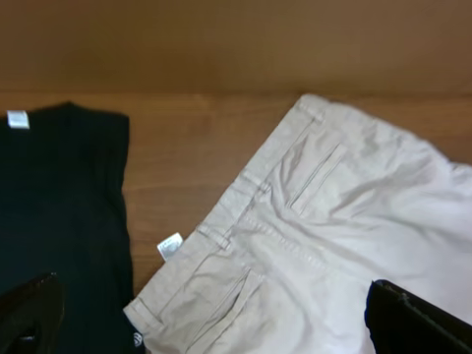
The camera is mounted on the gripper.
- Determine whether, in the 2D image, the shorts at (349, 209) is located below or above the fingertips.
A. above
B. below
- A. above
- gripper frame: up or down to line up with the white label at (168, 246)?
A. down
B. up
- A. down
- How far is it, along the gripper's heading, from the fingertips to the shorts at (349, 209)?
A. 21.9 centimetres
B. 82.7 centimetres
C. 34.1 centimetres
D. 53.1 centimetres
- C. 34.1 centimetres
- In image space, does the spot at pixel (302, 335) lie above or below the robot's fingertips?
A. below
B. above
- A. below
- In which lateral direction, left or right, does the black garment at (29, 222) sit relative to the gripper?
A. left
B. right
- A. left
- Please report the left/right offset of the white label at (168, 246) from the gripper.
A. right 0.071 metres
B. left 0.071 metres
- B. left 0.071 metres
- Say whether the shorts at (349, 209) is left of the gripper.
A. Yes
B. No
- B. No
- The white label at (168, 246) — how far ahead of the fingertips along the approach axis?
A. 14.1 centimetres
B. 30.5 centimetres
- B. 30.5 centimetres
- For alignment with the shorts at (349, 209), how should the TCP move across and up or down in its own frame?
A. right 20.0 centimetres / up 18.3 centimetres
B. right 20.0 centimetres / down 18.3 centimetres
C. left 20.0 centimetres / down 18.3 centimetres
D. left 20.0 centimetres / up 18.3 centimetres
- B. right 20.0 centimetres / down 18.3 centimetres
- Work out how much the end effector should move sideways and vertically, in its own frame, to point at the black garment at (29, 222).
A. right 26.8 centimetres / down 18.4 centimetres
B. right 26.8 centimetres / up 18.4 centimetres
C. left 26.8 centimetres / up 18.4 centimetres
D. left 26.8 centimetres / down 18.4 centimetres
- D. left 26.8 centimetres / down 18.4 centimetres
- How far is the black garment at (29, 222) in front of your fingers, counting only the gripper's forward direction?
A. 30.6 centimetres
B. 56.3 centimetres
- A. 30.6 centimetres
